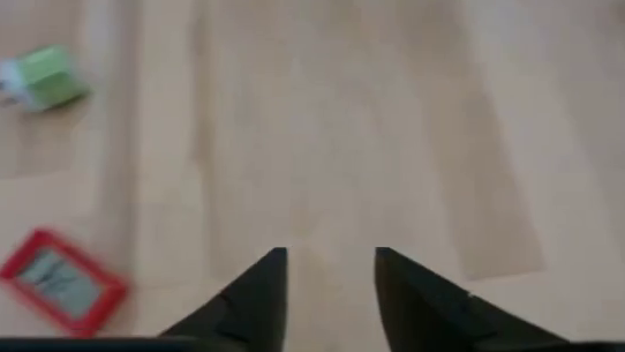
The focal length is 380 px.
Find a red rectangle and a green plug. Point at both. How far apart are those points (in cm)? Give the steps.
Red rectangle: pixel (60, 281), depth ≈ 20.2 cm
Green plug: pixel (40, 77), depth ≈ 22.9 cm
Difference across the image ≈ 12.3 cm
Depth difference = 22.9 - 20.2 = 2.7 cm
Straight-line distance = sqrt(difference across the image^2 + depth difference^2) = sqrt(12.3^2 + 2.7^2) = 12.6 cm
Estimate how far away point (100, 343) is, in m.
0.035
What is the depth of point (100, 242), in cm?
22.1
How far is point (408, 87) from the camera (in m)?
0.250
